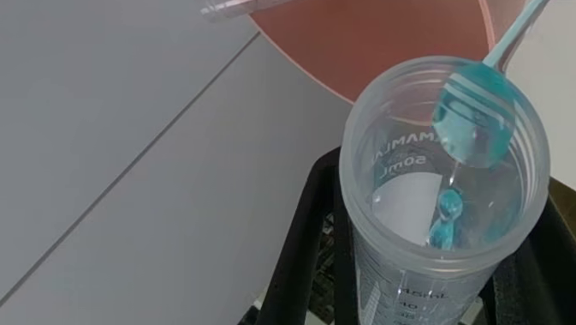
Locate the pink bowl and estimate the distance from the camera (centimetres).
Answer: [380, 28], 27.9 centimeters
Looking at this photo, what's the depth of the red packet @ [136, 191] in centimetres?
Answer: I don't see any red packet in this image.
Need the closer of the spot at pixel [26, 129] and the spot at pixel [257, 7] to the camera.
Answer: the spot at pixel [257, 7]
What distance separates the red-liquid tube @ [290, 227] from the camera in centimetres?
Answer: I can't answer that: there isn't a red-liquid tube in the photo.
